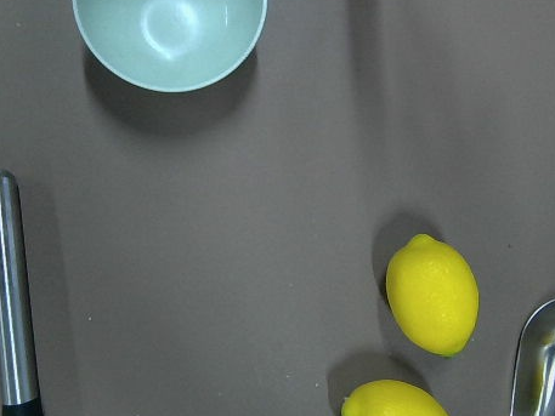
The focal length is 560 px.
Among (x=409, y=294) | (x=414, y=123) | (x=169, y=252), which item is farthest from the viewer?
(x=414, y=123)

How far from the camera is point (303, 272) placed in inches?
17.77

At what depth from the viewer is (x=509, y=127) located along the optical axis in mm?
474

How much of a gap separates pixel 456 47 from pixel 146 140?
26.4 centimetres

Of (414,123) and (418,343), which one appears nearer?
(418,343)

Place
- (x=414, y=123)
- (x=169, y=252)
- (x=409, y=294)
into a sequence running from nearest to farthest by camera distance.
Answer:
(x=409, y=294), (x=169, y=252), (x=414, y=123)

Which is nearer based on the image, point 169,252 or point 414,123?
point 169,252

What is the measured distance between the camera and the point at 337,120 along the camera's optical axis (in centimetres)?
45.6

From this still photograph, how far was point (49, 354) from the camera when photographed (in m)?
0.426

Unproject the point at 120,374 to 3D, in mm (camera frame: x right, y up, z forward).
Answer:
(-122, -129, 432)

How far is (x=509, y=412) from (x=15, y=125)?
459 millimetres

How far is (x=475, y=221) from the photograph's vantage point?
1.544 feet

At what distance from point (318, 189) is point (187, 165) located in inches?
4.19

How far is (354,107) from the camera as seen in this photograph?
0.457 meters

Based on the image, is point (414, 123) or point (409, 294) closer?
point (409, 294)

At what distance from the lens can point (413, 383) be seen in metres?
0.463

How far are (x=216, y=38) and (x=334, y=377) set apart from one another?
0.932 ft

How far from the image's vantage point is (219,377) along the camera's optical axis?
0.442 metres

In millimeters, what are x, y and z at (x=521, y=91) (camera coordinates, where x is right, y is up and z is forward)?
(202, 97, 476)

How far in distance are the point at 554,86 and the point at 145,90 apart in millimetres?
338

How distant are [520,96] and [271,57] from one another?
21.0 cm

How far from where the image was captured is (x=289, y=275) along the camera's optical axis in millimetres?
450

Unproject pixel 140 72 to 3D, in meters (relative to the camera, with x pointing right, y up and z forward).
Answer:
(-0.101, 0.100, 0.409)
